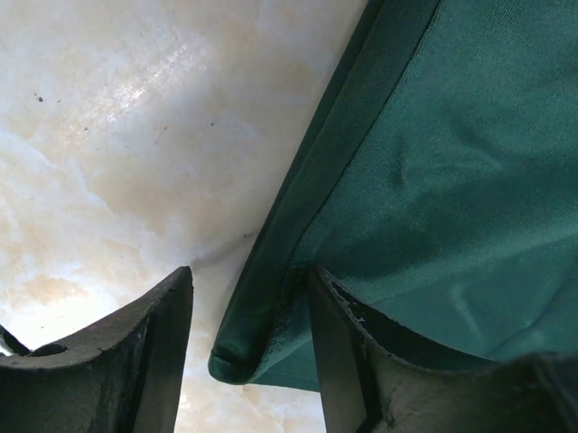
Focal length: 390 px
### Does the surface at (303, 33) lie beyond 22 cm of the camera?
No

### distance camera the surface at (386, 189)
Close to 14.5 cm.

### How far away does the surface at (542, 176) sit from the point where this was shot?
Its depth is about 14.9 cm.

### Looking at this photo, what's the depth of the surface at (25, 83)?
11.6 cm from the camera.

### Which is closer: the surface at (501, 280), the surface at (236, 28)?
The surface at (236, 28) is nearer the lens.

